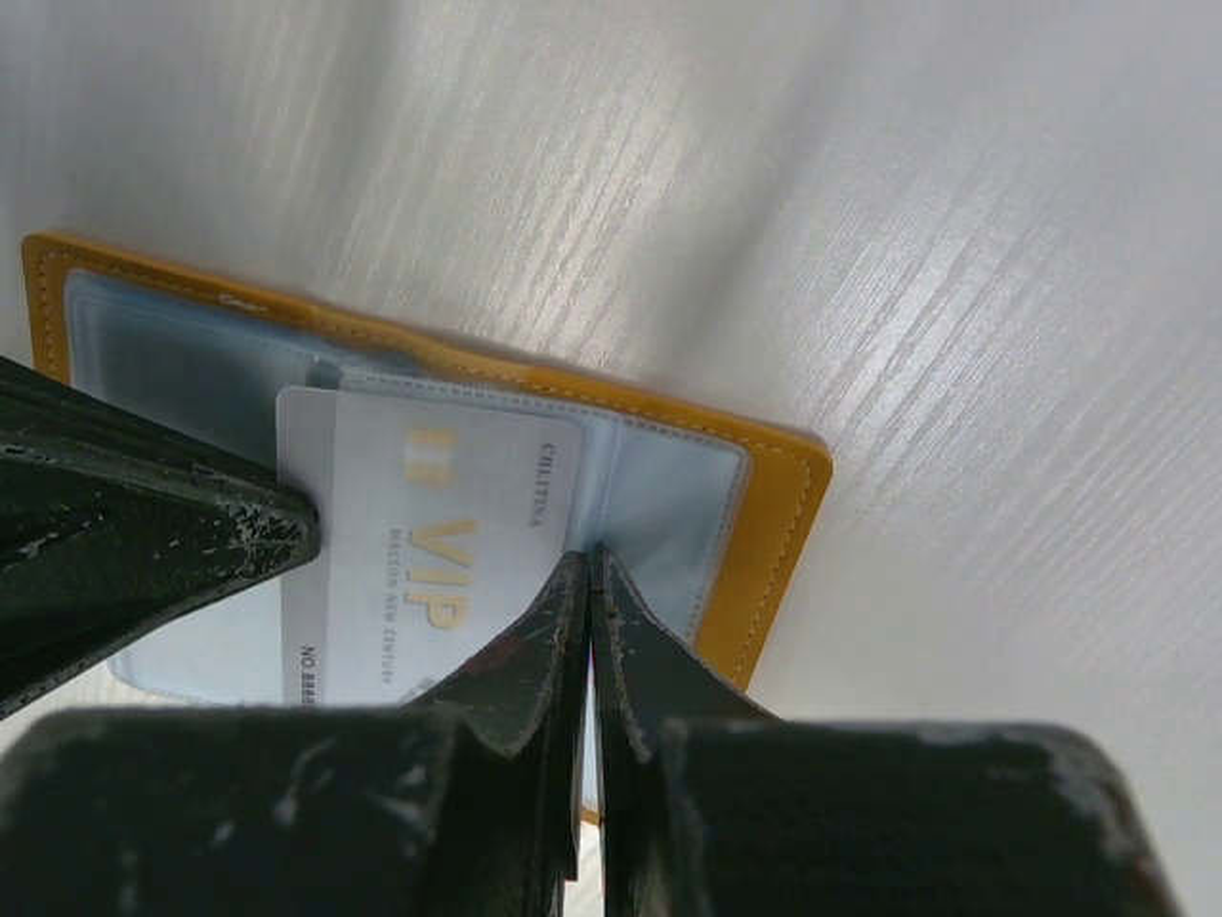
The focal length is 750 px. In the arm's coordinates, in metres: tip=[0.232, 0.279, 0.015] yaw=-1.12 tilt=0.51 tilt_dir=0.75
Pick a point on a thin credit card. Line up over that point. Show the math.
Thin credit card: at (443, 501)
Going straight down, the gripper lands at: (595, 556)
Offset right in the picture ≈ -0.028 m
Offset up in the picture ≈ 0.014 m
Picture right, in the arm's axes = (cos(yaw), sin(yaw)) = (cos(-1.12), sin(-1.12)) = (0.436, -0.900)
Picture up, in the arm's axes = (-sin(yaw), cos(yaw)) = (0.900, 0.436)
Move = offset right * picture right + offset up * picture up = -0.028 * (0.436, -0.900) + 0.014 * (0.900, 0.436) = (0.000, 0.031) m
Goal = tip + move = (0.232, 0.279) + (0.000, 0.031) = (0.232, 0.310) m
Length of the move = sqrt(0.000^2 + 0.031^2) = 0.031 m
Already lined up (within 0.02 m)? 0.031 >= 0.02, so no
